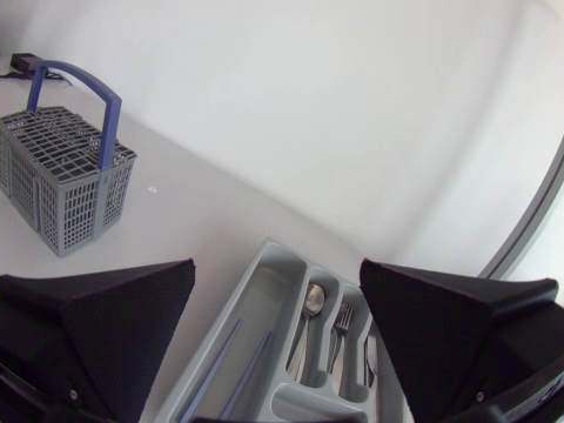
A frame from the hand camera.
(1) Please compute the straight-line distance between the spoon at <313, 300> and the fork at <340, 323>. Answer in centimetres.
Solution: 6.4 centimetres
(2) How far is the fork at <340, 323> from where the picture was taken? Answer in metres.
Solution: 0.418 metres
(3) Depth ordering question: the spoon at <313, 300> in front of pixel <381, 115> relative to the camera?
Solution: yes
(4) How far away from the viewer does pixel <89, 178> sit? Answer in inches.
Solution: 9.9 inches
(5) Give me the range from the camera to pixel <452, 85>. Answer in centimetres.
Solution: 55.4 centimetres
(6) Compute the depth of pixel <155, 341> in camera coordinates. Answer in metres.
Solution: 0.075 metres
